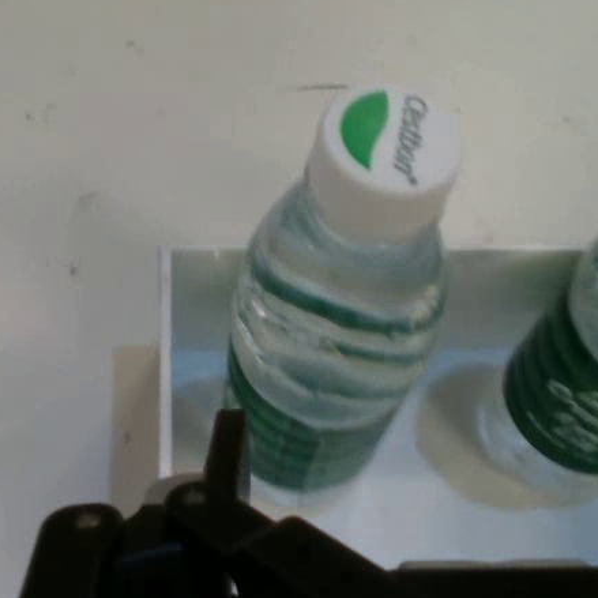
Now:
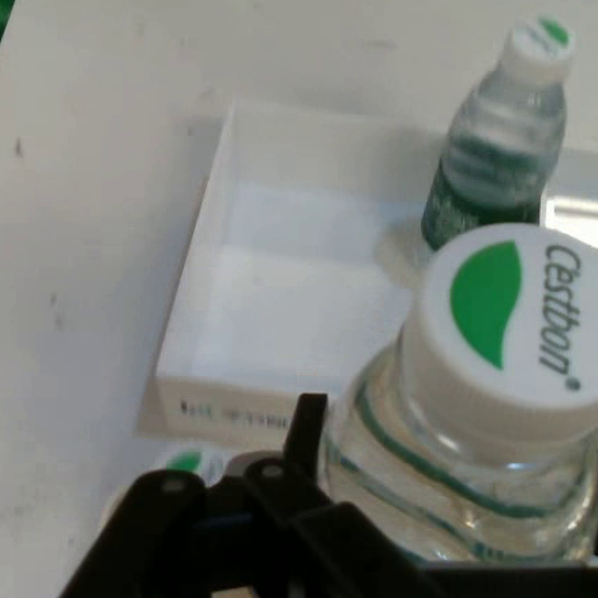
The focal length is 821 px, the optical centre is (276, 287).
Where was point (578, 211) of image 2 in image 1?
out of view
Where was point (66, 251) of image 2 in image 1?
out of view
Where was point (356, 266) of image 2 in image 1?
[404, 482]
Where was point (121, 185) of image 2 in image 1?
out of view
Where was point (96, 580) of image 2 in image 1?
on the gripper
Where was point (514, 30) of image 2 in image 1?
out of view
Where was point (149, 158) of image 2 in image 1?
[19, 343]
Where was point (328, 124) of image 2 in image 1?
hidden
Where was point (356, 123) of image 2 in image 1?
hidden
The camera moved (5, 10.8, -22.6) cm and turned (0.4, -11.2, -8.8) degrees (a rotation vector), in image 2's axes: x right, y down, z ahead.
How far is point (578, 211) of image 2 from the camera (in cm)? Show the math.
Match in image 1: out of view, so can't triangulate
Depth by eye ≈ 48.6 cm
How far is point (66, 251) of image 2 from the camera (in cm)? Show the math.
Match in image 1: out of view, so can't triangulate
Depth by eye ≈ 55.4 cm
